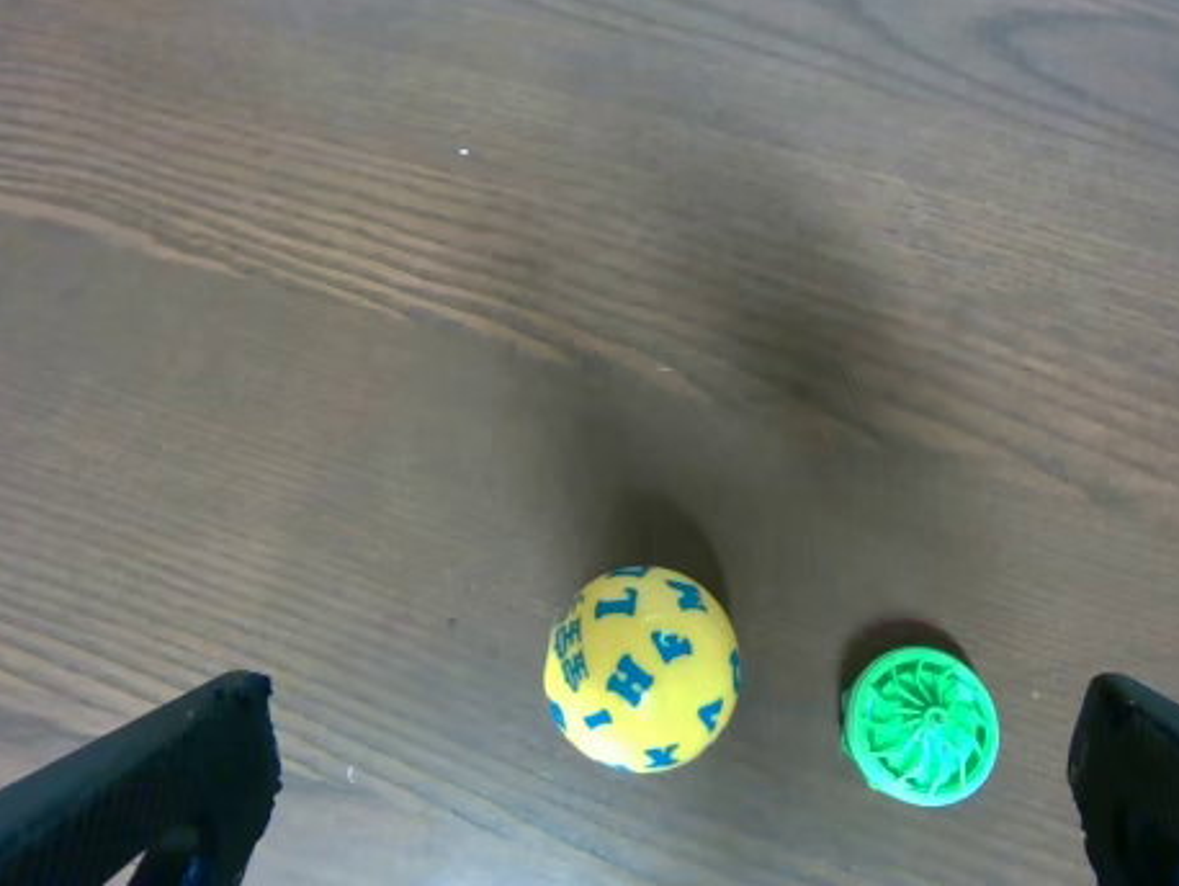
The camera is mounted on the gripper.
- Determine the physical width of the ball.
a. 3 centimeters
b. 13 centimeters
c. 6 centimeters
- c
